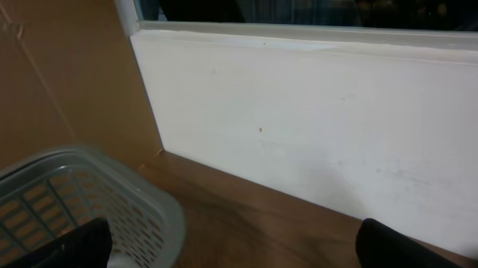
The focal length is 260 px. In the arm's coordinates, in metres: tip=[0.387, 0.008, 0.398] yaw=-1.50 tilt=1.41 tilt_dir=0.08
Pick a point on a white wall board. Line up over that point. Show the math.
White wall board: at (340, 121)
Spot straight below the gripper: below the picture
Gap right in the picture: about 0.187 m
Gap up in the picture: about 0.345 m
Picture right, in the arm's axes = (cos(yaw), sin(yaw)) = (cos(-1.50), sin(-1.50)) = (0.071, -0.997)
Picture up, in the arm's axes = (-sin(yaw), cos(yaw)) = (0.997, 0.071)
Move = gap right * picture right + gap up * picture up = 0.187 * (0.071, -0.997) + 0.345 * (0.997, 0.071) = (0.357, -0.162) m
Target = tip + move = (0.387, 0.008) + (0.357, -0.162) = (0.744, -0.154) m
Length of the move = sqrt(0.357^2 + (-0.162)^2) = 0.392 m
Lined up to begin with (within 0.02 m)? 0.392 >= 0.02, so no
